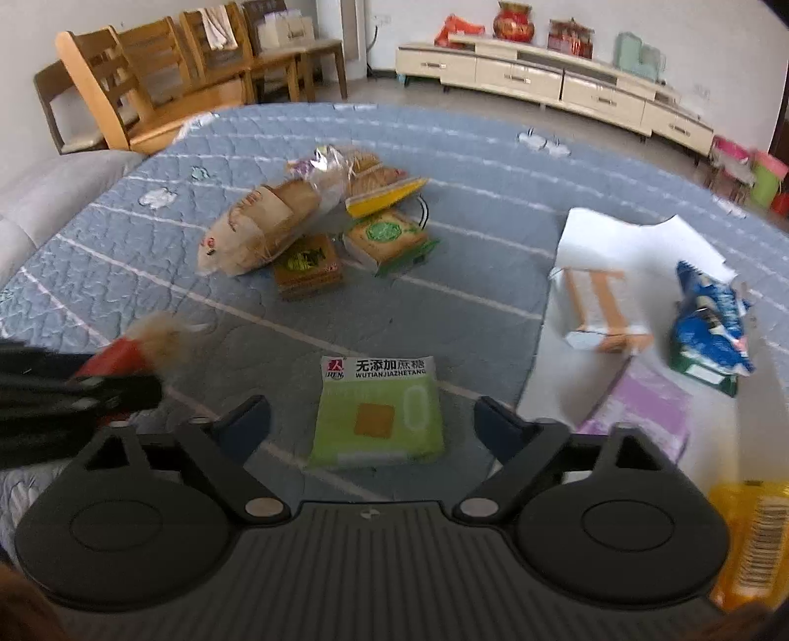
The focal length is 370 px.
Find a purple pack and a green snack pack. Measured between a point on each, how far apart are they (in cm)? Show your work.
Purple pack: at (646, 409), depth ≈ 13.3 cm
Green snack pack: at (376, 414), depth ≈ 15.1 cm
Offset in the image plane ≈ 12.5 cm
Depth offset = 15.1 - 13.3 = 1.8 cm
Straight-line distance = √(offset in the image plane² + depth offset²) = √(12.5² + 1.8²) = 12.6 cm
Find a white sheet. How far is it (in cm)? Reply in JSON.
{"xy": [636, 246], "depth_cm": 22.3}
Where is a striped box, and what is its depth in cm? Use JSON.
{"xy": [598, 310], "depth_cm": 17.8}
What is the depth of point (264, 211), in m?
0.193
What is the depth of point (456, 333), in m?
0.202
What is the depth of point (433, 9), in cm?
184.2
